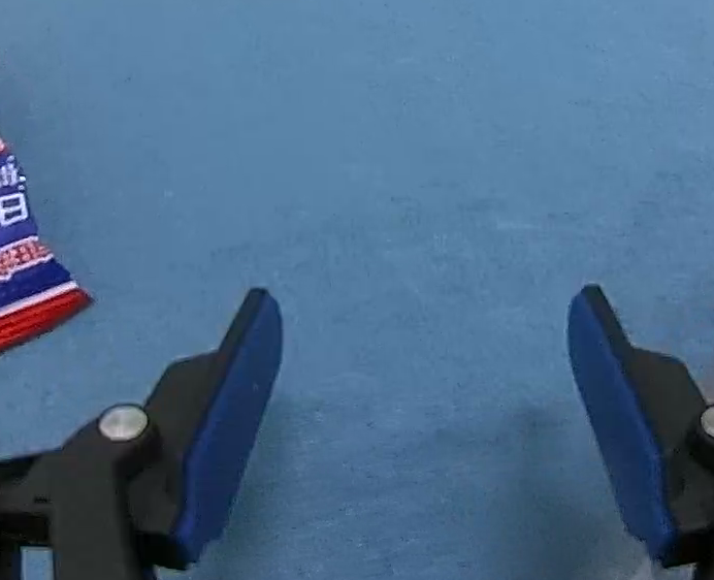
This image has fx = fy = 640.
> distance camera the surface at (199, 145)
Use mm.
191 mm
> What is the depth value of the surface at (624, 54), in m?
0.22 m
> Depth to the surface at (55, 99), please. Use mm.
203 mm
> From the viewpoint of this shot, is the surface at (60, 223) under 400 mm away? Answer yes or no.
yes
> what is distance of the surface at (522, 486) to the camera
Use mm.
139 mm
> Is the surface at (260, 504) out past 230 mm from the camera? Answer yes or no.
no
